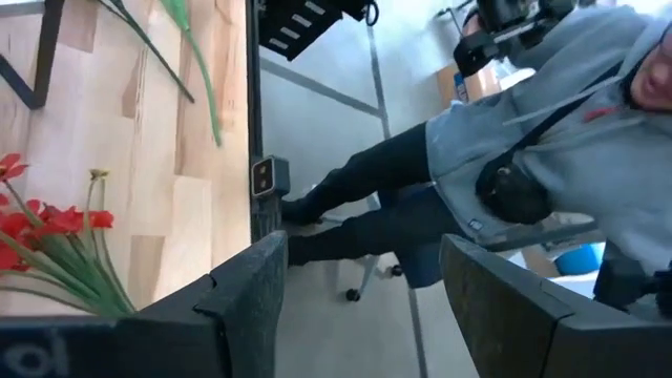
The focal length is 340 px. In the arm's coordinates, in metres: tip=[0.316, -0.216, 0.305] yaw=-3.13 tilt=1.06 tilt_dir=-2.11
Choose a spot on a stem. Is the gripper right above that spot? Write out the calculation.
Stem: at (190, 36)
Going straight down, the gripper lands at: (118, 327)
Error right in the image ≈ -0.020 m (measured in the arm's xy plane; from this camera angle, the point appears right of the landing spot)
Error up in the image ≈ 0.352 m
Image right, in the arm's axes = (cos(yaw), sin(yaw)) = (cos(-3.13), sin(-3.13)) = (-1.000, -0.012)
Image up, in the arm's axes = (-sin(yaw), cos(yaw)) = (0.012, -1.000)
Move = error right × image right + error up × image up = -0.020 × (-1.000, -0.012) + 0.352 × (0.012, -1.000) = (0.024, -0.352) m
Target = tip + move = (0.316, -0.216) + (0.024, -0.352) = (0.340, -0.568) m
Length of the move = √(0.024² + (-0.352)²) = 0.353 m
Lined up (within 0.02 m)? 0.353 ≥ 0.02, so no
